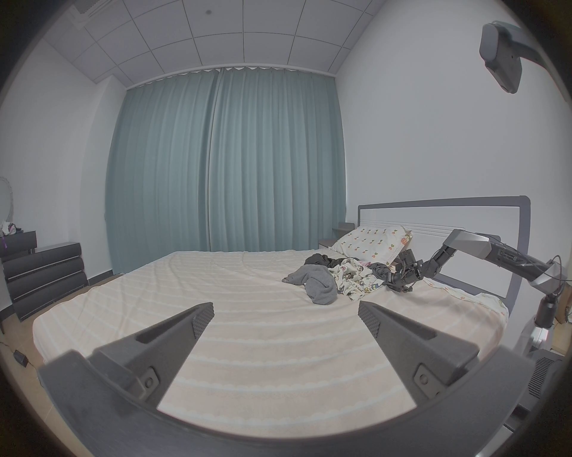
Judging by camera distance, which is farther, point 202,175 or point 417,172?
point 202,175

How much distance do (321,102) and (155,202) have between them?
98.59 inches

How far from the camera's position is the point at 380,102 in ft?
3.374

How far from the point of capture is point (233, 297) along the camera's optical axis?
24.41 inches

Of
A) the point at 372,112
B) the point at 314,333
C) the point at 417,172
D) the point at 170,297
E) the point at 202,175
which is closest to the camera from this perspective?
the point at 314,333

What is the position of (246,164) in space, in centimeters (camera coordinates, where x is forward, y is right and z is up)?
(165.3, -43.8, 72.6)

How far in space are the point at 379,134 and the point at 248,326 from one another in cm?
169.8

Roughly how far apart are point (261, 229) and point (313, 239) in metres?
0.650

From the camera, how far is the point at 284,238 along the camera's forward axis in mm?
1803

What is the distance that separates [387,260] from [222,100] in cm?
241.2

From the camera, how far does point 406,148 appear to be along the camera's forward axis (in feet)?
2.891

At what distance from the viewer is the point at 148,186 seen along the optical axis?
1.476m

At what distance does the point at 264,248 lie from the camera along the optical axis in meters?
1.770

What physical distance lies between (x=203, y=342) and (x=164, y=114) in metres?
2.493

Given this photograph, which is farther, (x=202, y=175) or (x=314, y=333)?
(x=202, y=175)

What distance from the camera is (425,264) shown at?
1.392 feet

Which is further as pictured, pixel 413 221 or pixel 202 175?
pixel 202 175

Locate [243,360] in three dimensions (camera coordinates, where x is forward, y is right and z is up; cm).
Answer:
(30.8, -10.5, -33.5)

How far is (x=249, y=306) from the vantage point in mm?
564

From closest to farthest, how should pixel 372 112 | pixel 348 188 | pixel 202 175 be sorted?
pixel 372 112
pixel 202 175
pixel 348 188

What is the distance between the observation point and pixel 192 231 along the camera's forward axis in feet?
5.264

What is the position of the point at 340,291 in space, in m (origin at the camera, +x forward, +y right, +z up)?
(0.638, 0.251, -0.283)

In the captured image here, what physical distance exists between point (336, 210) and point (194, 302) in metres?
1.802
